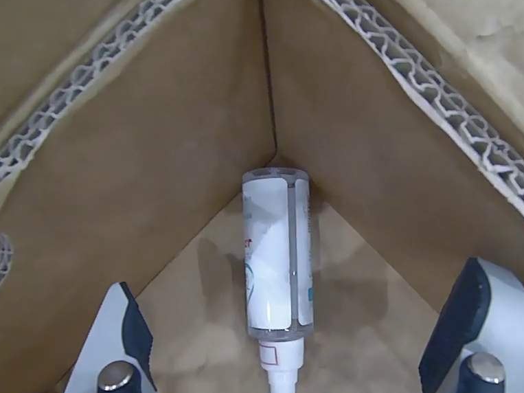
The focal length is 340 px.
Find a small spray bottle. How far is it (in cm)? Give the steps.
Location: (277, 257)
Endpoints: (245, 289), (312, 287)
Size in pixels = √((312 - 245)² + (289 - 287)²) = 67 px
Real size ≈ 3.7 cm
Depth = focal length · real size / size in pixels = 340 · 3.7 / 67 = 18.8 cm
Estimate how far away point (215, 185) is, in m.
0.181
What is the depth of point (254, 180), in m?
0.172
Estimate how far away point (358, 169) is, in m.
0.141
